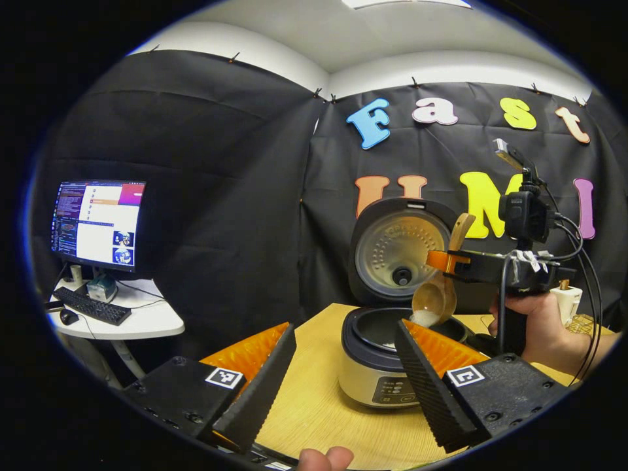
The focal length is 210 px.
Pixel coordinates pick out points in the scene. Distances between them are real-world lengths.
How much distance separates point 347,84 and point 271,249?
1.420 metres

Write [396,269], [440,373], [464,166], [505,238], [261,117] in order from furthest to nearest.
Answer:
[261,117] → [464,166] → [505,238] → [396,269] → [440,373]

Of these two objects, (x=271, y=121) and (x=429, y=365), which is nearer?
(x=429, y=365)

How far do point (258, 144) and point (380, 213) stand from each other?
0.790 meters

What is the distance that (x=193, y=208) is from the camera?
0.714m

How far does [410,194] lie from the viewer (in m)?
0.773

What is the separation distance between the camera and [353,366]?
0.685 ft

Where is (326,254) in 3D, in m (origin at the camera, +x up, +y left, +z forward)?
(-0.097, -0.054, 0.947)

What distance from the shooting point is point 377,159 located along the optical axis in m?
0.885

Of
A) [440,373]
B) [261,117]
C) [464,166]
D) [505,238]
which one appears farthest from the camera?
[261,117]

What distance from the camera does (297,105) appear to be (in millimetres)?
973

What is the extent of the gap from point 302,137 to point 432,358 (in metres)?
1.176

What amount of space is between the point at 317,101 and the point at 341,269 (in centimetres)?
116.0

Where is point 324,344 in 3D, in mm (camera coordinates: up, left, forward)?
(-316, -17, 466)

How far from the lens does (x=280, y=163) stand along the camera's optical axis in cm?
95.2

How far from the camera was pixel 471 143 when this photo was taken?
59.6 centimetres

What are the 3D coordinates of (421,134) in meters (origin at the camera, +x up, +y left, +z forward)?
(0.538, -0.472, 0.755)

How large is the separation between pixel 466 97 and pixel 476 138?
31.8 centimetres

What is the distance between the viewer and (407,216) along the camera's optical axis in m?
0.318

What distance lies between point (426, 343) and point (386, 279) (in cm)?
28.6

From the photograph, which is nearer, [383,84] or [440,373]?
[440,373]

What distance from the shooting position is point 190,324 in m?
0.683

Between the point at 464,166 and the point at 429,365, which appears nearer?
the point at 429,365
